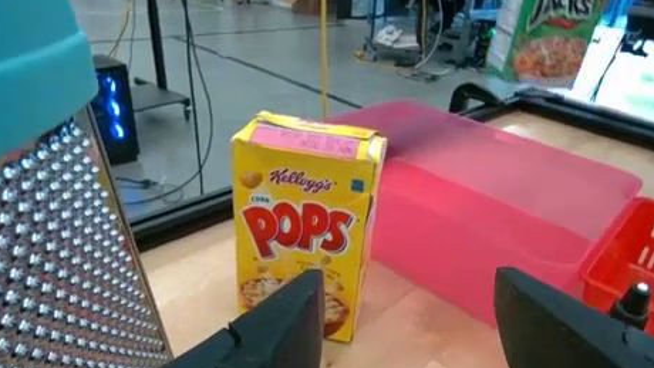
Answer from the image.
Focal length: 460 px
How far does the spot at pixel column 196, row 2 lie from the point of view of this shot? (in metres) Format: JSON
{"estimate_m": 5.6}
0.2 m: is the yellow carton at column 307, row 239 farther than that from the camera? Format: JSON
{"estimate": true}
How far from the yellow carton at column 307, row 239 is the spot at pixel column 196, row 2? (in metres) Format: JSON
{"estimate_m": 5.9}
